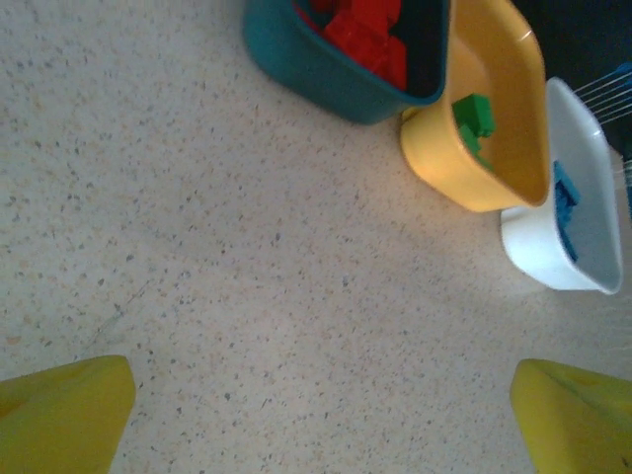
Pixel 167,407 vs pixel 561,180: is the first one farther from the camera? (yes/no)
no
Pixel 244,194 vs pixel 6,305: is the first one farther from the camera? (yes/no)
yes
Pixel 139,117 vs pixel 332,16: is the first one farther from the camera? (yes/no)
no
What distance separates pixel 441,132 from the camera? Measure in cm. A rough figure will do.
approximately 31 centimeters
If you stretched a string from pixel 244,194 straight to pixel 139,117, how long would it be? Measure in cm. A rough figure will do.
approximately 8 centimeters
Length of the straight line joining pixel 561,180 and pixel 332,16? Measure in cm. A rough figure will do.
approximately 36 centimeters
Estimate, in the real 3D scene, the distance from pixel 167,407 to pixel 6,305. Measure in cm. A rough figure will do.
approximately 9 centimeters
